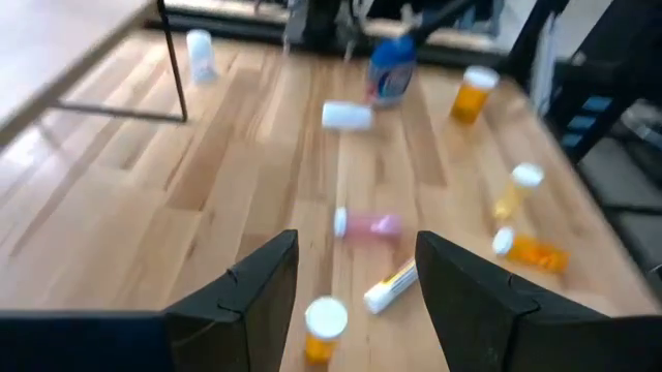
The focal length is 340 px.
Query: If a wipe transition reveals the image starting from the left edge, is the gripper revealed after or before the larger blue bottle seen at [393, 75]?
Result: before
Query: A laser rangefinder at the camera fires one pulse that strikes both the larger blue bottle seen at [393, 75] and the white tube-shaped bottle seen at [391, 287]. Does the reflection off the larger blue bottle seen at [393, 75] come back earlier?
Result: no
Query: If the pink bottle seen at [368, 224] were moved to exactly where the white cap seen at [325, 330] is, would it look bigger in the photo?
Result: yes
